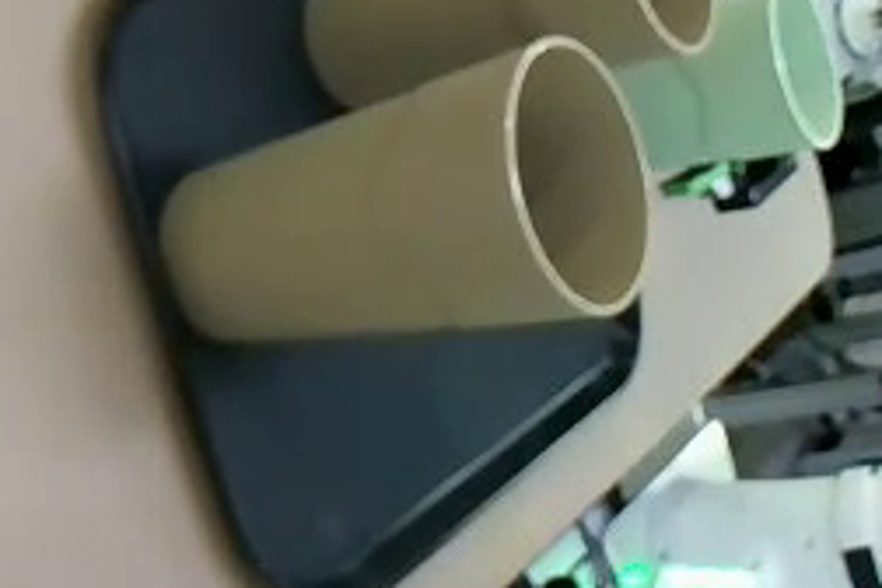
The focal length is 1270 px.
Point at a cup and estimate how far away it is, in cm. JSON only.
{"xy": [474, 201], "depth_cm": 32.9}
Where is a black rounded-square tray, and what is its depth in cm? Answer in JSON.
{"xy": [348, 449], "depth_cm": 46.4}
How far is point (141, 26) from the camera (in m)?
0.42
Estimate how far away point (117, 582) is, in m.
0.37
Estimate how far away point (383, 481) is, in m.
0.48
